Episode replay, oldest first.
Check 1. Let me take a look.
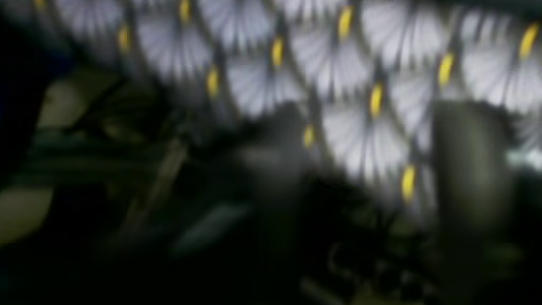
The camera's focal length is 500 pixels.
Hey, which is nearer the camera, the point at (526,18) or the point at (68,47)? the point at (526,18)
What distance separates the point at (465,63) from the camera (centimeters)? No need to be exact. about 17 centimetres
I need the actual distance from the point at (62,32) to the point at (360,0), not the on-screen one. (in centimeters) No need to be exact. about 12 centimetres
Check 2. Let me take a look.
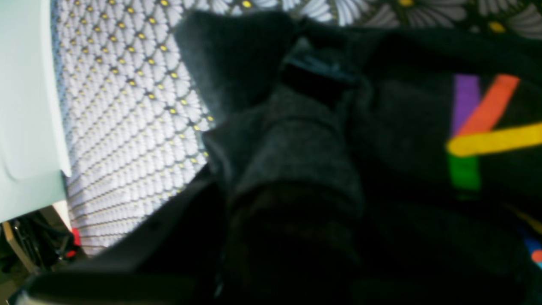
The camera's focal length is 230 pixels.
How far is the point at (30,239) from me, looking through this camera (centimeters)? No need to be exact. about 90 centimetres
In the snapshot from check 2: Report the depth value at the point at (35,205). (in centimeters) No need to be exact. about 68 centimetres
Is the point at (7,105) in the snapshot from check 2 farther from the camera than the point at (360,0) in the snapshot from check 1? yes
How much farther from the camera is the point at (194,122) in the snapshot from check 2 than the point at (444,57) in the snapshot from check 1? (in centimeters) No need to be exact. 7 centimetres
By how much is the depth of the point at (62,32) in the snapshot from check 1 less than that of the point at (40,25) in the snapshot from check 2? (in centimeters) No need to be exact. 23 centimetres
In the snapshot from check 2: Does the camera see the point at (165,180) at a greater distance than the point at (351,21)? yes
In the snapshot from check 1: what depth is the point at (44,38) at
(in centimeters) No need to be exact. about 23 centimetres
